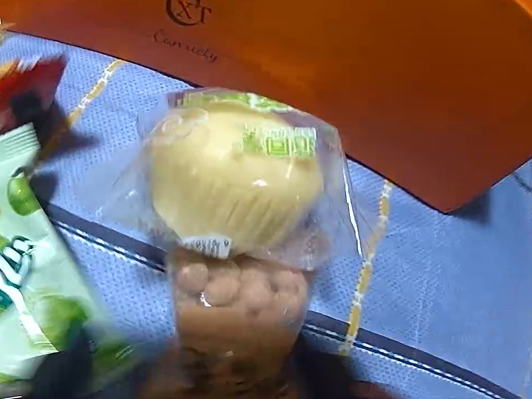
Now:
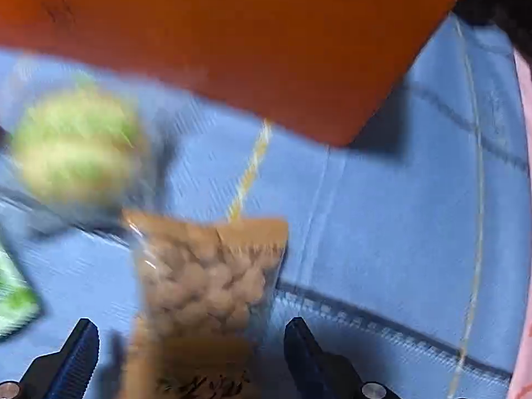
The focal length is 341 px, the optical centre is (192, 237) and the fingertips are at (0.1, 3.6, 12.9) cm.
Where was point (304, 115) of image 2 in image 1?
[424, 180]
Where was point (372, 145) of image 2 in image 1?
[465, 211]
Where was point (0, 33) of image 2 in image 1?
[85, 31]
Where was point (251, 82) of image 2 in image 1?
[387, 143]
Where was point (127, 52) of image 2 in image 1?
[261, 85]
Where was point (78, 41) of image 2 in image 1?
[201, 59]
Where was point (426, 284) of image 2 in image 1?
[500, 340]
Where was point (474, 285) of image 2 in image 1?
out of view
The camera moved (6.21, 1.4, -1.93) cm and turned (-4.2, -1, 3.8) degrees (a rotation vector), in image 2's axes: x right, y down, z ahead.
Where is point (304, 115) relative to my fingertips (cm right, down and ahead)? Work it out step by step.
Match in image 1: (424, 180)
Lens distortion: too large to triangulate
Estimated depth ≈ 15.6 cm
Right of the camera ≈ 5.6 cm
Down from the camera ≈ -6.1 cm
Offset = (right, down, depth) - fingertips = (5.6, -6.1, 15.6) - (0.1, 3.6, 12.9) = (5.5, -9.7, 2.7) cm
Is that point where the fingertips would close? no
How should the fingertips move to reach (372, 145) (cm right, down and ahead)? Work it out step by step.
Match in image 1: (465, 211)
Lens distortion: too large to triangulate
Estimated depth ≈ 17.0 cm
Right of the camera ≈ 10.3 cm
Down from the camera ≈ -5.2 cm
Offset = (right, down, depth) - fingertips = (10.3, -5.2, 17.0) - (0.1, 3.6, 12.9) = (10.2, -8.8, 4.1) cm
Is that point where the fingertips would close? no
